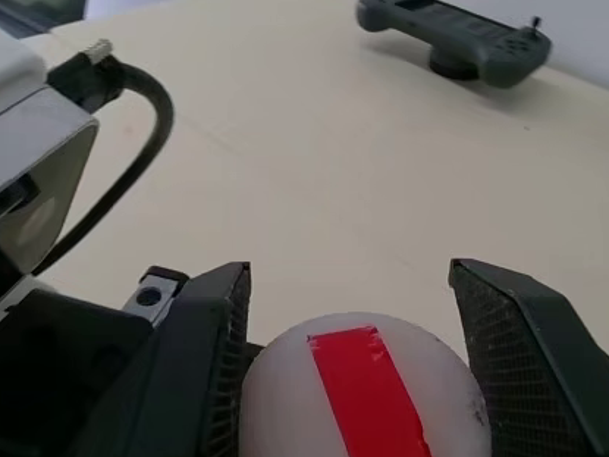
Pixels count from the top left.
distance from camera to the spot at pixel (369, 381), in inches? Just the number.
3.2
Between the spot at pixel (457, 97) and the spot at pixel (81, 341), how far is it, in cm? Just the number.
52.2
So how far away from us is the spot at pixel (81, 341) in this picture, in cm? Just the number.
11.8
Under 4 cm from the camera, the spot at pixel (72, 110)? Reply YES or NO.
NO.
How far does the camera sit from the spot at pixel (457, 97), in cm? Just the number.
57.6
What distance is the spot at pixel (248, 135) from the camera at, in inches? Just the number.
19.4
